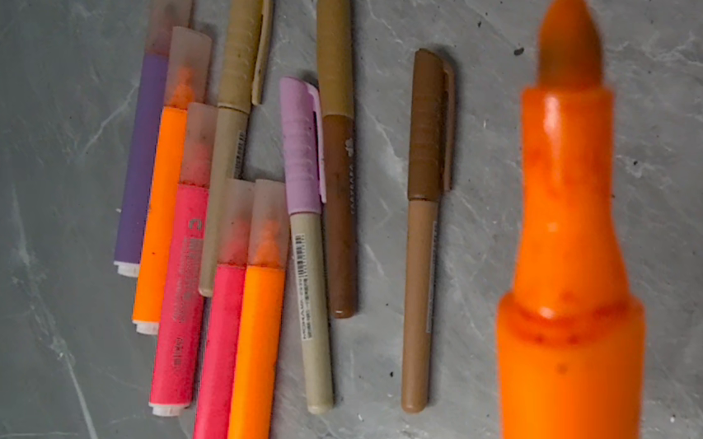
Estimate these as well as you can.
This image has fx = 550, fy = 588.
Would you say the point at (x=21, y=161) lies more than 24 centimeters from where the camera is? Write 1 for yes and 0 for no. 1
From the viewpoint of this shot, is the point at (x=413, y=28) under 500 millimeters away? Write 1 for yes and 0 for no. 1
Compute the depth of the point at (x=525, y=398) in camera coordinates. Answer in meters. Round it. Approx. 0.06 meters
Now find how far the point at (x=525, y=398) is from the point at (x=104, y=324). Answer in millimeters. Approx. 309 millimeters
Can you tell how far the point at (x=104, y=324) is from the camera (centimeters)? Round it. Approx. 33 centimeters
